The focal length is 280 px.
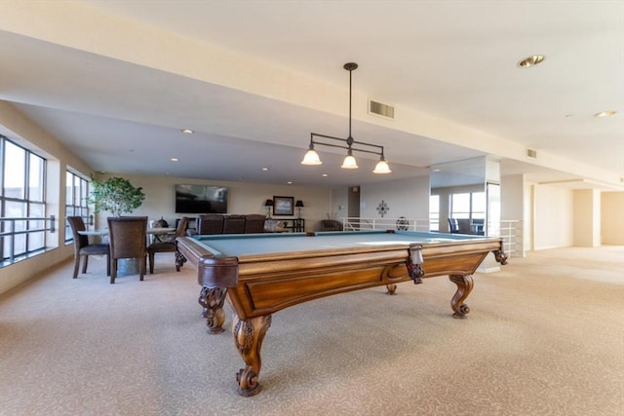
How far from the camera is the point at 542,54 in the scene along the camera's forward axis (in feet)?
7.95

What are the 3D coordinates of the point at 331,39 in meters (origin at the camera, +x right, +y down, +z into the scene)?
(0.15, -1.33, 2.24)

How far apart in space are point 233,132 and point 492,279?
15.3ft

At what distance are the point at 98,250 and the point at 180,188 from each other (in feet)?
19.5

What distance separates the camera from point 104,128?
4.39m

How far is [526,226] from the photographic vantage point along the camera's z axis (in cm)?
823

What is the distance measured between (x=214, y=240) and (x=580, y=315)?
3.92 metres

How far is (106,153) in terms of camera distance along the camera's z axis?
6.18 meters

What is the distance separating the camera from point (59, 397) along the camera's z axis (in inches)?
63.2

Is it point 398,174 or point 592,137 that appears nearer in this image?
point 592,137

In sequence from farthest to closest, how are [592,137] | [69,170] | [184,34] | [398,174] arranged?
[398,174] > [69,170] > [592,137] > [184,34]

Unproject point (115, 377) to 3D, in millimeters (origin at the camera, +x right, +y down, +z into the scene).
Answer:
(-1251, 1080, 1803)

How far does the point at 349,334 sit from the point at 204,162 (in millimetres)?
5992

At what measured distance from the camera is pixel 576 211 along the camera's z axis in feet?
33.9

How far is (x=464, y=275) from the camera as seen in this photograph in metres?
2.88

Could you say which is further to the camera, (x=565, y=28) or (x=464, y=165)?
(x=464, y=165)

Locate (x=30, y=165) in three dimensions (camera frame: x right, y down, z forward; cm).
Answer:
(-462, -71, 465)

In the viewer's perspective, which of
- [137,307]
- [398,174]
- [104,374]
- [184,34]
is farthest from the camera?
[398,174]

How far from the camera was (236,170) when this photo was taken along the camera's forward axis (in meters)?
8.55

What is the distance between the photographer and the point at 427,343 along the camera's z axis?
232 centimetres

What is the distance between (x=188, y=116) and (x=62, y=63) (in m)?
1.18

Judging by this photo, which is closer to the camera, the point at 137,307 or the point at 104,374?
the point at 104,374

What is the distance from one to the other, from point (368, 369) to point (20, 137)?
5.12 m
